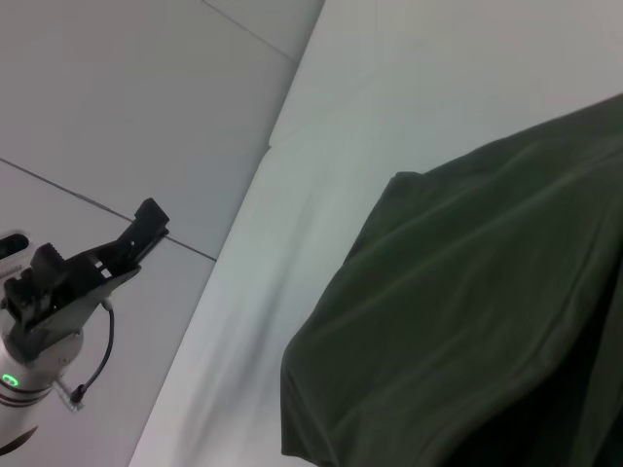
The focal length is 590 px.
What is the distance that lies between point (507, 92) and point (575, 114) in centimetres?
9.3

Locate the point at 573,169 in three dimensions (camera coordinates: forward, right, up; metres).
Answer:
(0.311, 0.134, 0.034)

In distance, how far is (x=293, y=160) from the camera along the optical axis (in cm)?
82.4

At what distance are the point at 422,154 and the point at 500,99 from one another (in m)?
0.085

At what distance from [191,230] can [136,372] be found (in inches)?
8.97

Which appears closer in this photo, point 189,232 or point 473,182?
point 473,182

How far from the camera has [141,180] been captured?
0.905m

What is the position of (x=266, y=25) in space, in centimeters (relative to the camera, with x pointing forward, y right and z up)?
(105.1, -9.1, 37.1)

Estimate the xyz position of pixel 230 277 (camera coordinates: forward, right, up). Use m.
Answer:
(0.832, -0.123, -0.061)

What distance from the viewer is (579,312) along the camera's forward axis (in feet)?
0.840

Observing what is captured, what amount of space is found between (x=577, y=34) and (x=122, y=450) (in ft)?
2.552

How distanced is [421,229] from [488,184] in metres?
0.058

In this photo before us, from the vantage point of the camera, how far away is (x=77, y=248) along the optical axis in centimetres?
84.8

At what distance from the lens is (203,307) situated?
0.879 metres

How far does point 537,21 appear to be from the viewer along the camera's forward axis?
0.430 metres

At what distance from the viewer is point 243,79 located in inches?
39.96

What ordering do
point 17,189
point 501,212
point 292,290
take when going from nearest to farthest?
point 501,212 → point 292,290 → point 17,189

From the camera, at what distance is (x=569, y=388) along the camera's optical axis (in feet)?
0.811

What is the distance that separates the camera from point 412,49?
62.3 centimetres

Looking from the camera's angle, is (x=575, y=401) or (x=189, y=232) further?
(x=189, y=232)

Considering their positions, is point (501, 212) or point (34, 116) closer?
point (501, 212)

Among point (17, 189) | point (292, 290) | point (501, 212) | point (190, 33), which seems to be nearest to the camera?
point (501, 212)

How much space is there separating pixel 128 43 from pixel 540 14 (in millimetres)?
684
